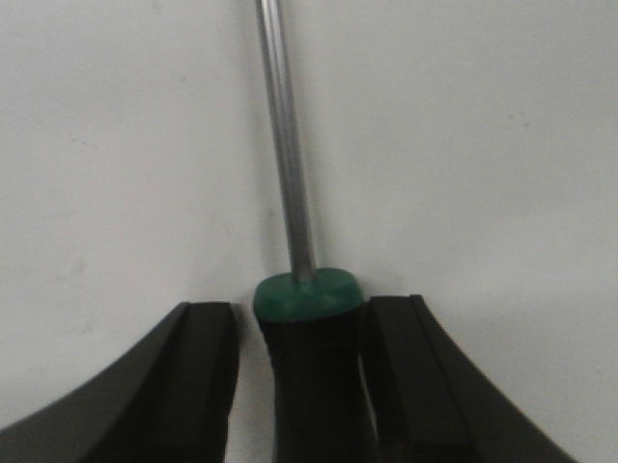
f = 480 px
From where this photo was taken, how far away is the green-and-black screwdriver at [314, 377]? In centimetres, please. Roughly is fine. 11
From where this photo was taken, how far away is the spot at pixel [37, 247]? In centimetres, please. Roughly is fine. 13
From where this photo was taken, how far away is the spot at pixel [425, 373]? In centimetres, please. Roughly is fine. 9
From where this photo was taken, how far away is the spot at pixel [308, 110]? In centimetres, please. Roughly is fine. 12
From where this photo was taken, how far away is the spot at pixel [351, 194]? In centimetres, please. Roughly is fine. 13
